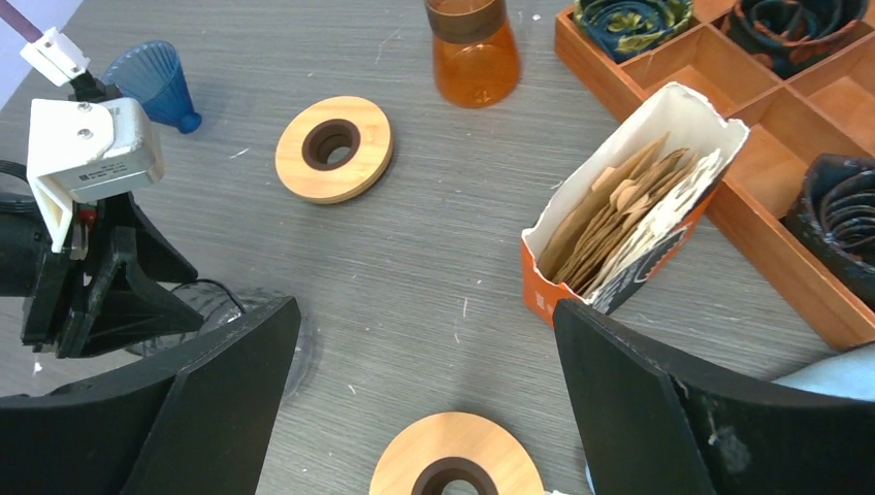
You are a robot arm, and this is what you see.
Along the tool's pointing axis, how far past the tip is the round wooden collar seen at column 345, row 123, in cm? A rough figure will do. Don't use digits. Answer: Thirty centimetres.
Do you need to move left to be aligned with the round wooden collar seen at column 345, row 123? Yes or no? Answer: Yes.
